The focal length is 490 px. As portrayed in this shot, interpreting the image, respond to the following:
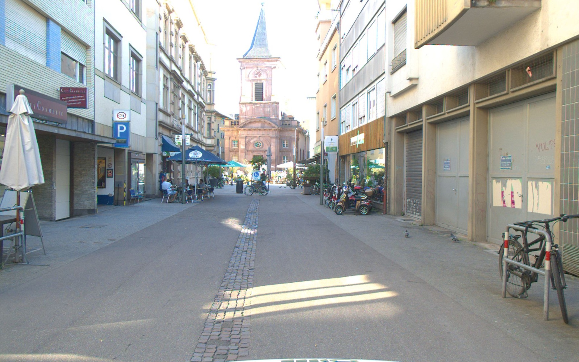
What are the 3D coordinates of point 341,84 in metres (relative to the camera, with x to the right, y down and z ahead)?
(2.99, -5.64, 30.99)

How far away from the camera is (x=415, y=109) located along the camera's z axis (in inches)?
655

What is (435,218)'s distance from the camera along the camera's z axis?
15.3 meters

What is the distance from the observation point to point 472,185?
11.9 m

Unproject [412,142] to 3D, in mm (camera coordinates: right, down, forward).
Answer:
(4436, -1265, 18309)

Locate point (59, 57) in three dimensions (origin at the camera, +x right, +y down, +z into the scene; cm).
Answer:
(-728, -356, 1511)

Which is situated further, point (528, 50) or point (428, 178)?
point (428, 178)

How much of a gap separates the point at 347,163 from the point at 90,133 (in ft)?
55.6

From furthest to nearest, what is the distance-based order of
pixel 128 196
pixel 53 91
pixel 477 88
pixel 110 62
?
pixel 128 196
pixel 110 62
pixel 53 91
pixel 477 88

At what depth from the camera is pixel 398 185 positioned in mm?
18904

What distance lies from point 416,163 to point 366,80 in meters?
6.90

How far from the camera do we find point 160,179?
30305 mm

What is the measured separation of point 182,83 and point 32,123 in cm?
3047

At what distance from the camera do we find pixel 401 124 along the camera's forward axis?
18.8m

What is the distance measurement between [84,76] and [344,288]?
14606 millimetres

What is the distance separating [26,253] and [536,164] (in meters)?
9.70

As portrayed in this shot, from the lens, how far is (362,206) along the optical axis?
1966 centimetres

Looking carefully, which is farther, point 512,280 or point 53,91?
point 53,91

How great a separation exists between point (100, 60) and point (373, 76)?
1152 cm

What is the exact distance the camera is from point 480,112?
11754 millimetres

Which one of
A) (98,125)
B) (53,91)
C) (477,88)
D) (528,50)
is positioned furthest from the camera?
(98,125)

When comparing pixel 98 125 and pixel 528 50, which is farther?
pixel 98 125

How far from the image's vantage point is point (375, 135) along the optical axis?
21.2 metres
